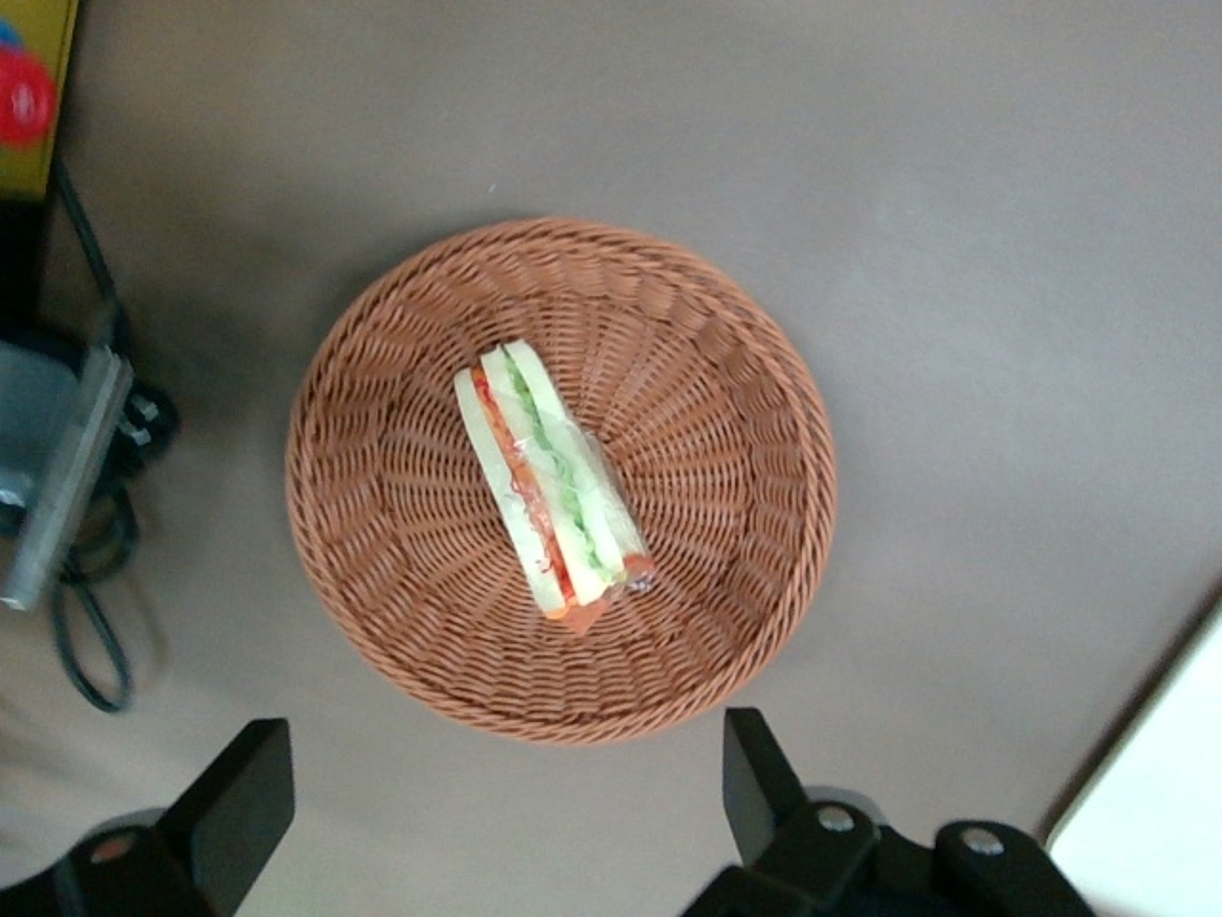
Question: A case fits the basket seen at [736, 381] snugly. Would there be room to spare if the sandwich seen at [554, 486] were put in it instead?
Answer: Yes

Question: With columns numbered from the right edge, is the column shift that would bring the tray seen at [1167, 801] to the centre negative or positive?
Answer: Positive

